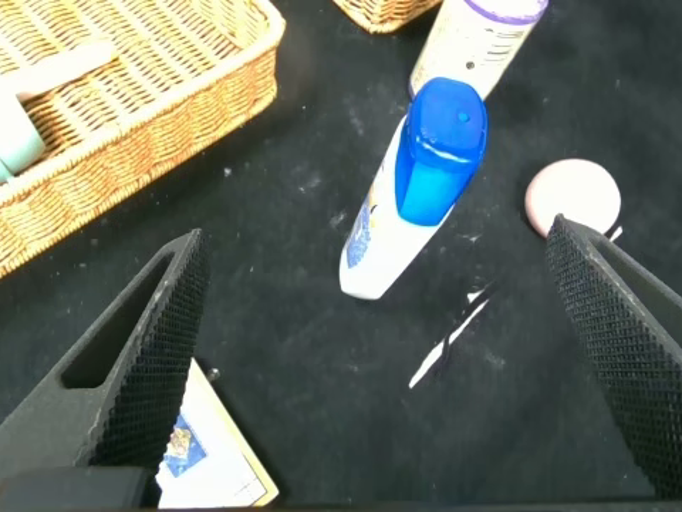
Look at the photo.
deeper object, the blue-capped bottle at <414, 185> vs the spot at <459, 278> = the spot at <459, 278>
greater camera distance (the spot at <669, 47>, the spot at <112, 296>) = the spot at <669, 47>
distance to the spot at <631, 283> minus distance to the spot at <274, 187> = -10 inches
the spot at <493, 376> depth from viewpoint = 13 inches
